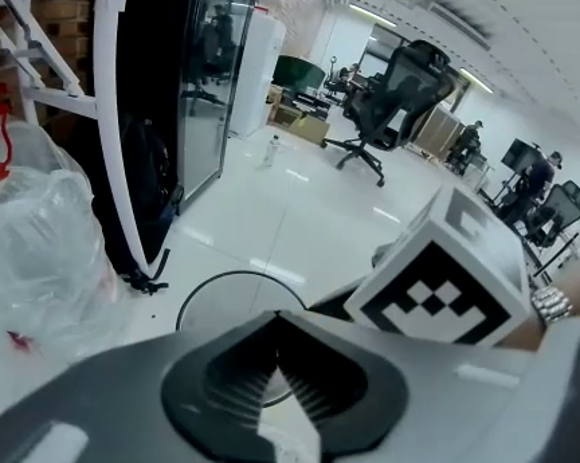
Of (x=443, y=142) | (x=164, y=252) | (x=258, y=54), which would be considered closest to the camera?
(x=164, y=252)

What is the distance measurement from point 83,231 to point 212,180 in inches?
28.26

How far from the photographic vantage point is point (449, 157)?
3725mm

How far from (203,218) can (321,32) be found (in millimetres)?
5415

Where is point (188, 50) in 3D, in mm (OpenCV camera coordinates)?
(-238, -436, 341)

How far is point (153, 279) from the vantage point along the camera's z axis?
1.709ft

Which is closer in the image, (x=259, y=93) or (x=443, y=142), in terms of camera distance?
(x=259, y=93)

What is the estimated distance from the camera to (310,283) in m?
0.735

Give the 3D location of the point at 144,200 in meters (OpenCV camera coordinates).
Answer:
(-0.387, -0.077, 0.458)

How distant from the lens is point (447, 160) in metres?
3.770

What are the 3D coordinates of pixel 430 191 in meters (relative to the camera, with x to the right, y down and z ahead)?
(1.725, -0.460, 2.217)

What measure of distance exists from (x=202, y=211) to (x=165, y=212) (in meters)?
0.235

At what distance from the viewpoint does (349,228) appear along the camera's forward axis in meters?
1.063

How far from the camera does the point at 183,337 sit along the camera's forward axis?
0.075 m

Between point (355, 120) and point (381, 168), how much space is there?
647 mm

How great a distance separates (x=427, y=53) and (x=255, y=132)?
136.0cm

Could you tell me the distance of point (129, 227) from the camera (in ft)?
1.184

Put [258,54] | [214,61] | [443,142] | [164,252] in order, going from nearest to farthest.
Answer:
1. [214,61]
2. [164,252]
3. [258,54]
4. [443,142]

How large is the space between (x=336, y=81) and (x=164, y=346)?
5.635 m

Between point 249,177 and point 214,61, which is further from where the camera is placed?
point 249,177

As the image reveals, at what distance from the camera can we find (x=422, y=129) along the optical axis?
11.345ft

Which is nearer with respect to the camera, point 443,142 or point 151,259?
point 151,259

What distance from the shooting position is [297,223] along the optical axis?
3.078 ft
